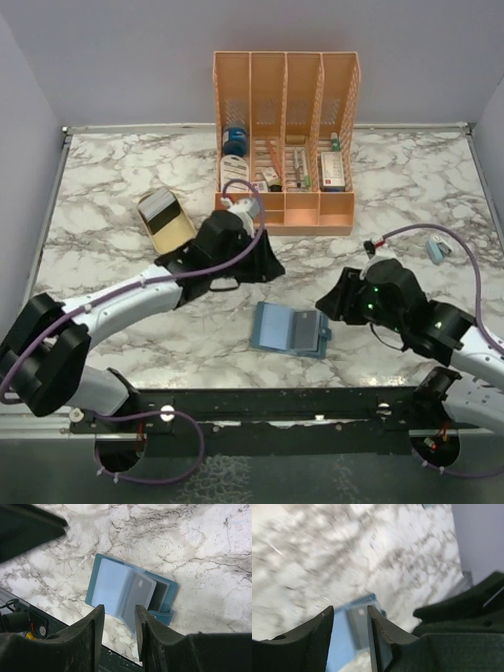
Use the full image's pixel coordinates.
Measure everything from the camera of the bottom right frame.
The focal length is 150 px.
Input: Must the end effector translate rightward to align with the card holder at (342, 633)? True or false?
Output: False
